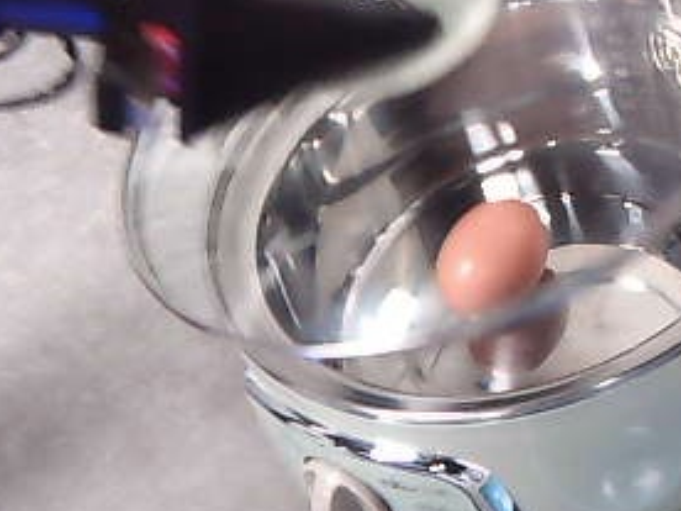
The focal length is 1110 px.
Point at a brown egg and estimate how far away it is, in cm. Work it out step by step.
Pixel: (497, 245)
Opposite edges: (436, 283), (547, 227)
Span in the image = sqrt((547 - 436)^2 + (283 - 227)^2) = 124 px
Actual span ≈ 5.0 cm
Depth = focal length * actual span / span in the image = 1110 * 5.0 / 124 = 44.8 cm
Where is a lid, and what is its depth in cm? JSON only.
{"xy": [321, 228], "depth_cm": 47.7}
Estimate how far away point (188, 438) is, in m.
0.557
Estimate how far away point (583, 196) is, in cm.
50.8
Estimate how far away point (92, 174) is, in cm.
70.2
